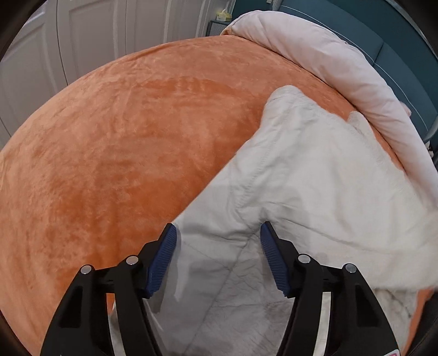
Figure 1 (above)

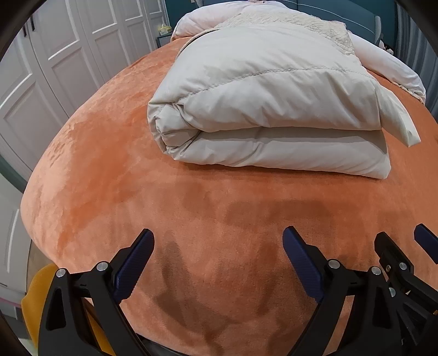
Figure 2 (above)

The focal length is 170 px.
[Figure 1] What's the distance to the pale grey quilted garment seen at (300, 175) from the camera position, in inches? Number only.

5.2

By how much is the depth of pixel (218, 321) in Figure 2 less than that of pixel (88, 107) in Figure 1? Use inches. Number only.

2.7

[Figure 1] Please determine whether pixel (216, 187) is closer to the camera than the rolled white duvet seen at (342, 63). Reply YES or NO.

YES

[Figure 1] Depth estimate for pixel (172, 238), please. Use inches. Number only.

3.9

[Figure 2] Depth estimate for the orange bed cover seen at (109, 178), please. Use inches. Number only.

6.6

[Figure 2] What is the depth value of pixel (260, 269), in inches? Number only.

4.2

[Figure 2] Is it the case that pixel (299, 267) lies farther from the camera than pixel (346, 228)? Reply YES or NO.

NO

